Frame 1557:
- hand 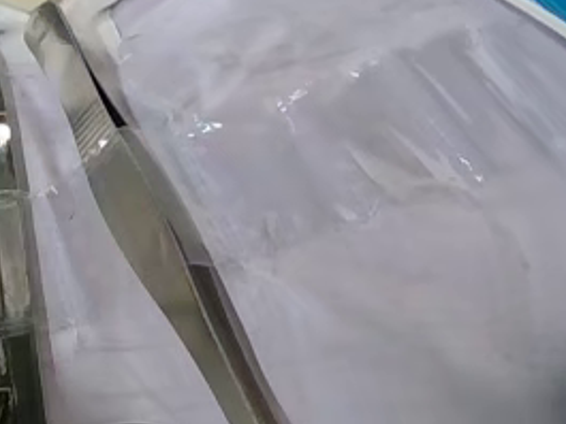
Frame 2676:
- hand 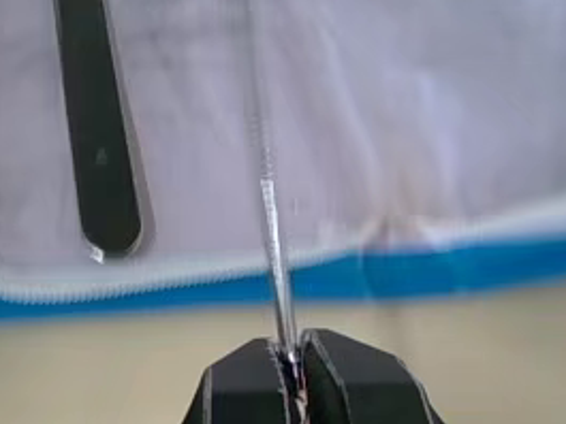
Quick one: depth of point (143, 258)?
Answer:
Roughly 14.7 cm.
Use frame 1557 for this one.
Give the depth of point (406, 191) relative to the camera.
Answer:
Roughly 12.4 cm.
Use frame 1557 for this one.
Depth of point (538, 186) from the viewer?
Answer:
Roughly 12.5 cm.
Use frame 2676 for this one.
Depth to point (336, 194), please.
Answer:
Roughly 16.0 cm.
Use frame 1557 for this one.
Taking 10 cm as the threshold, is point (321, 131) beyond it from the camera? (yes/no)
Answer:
Yes.
